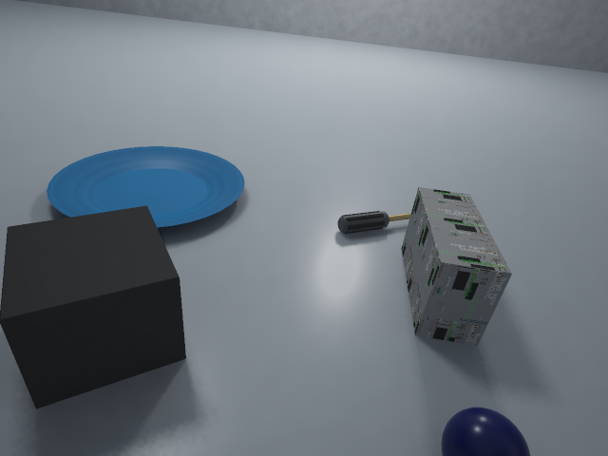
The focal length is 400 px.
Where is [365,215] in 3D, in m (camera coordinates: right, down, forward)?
(0.085, -0.018, 0.555)

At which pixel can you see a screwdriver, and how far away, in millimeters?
[368, 221], 552 millimeters

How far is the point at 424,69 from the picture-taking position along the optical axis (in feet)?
5.986

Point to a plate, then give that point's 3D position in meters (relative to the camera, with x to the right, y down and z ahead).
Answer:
(148, 182), at (-0.240, -0.070, 0.615)

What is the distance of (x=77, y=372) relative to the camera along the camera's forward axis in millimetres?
301

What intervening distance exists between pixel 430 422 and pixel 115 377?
25.8cm

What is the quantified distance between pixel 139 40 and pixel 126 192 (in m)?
1.442

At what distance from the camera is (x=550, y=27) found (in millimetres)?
2323

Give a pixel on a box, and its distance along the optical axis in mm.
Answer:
[89,302], 276 mm

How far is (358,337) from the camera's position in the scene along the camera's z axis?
393mm

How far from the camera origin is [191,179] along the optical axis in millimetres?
641

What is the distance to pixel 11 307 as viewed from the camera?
10.25 inches

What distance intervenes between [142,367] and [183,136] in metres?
0.577

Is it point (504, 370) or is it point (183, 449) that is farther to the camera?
point (504, 370)

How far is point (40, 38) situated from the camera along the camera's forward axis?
5.033ft

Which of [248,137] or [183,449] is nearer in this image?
[183,449]

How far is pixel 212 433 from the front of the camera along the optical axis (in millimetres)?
297

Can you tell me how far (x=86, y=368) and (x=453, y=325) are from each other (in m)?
0.323

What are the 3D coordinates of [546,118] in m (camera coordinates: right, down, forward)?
(0.769, -0.348, 1.261)

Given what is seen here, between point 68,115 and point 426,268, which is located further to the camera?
point 68,115
